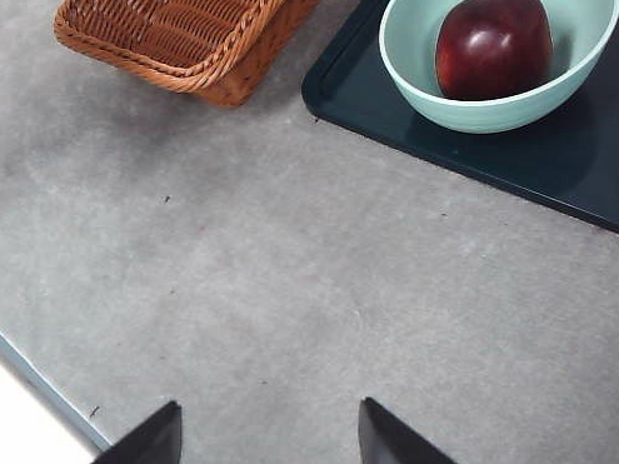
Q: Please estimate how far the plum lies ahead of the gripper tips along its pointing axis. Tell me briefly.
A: 21.3 cm or so.
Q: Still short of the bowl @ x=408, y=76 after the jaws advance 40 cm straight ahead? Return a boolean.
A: false
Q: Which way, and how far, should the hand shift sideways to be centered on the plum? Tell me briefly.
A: 11.7 cm right to line up with the plum.
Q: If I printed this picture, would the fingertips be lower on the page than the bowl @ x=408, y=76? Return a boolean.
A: True.
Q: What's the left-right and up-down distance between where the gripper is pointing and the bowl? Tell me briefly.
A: Just 8.2 cm right and 6.5 cm up.
